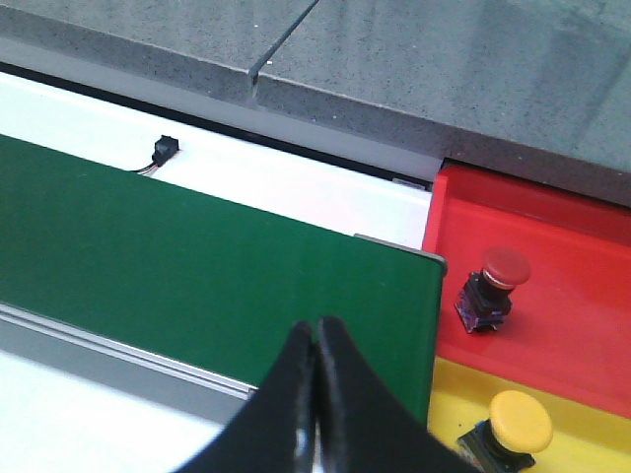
Is the yellow tray at (593,438) left or right of the robot hand?
Right.
Work out how far left or right the red tray at (562,344) is from the claw. No need to be exact. Don't use digits.
Twenty-one centimetres right.
Along the line the hand is pointing, how far ahead of the fingertips does the red tray at (562,344) lie? No need to be exact. Don't use digits.
Twenty-seven centimetres.
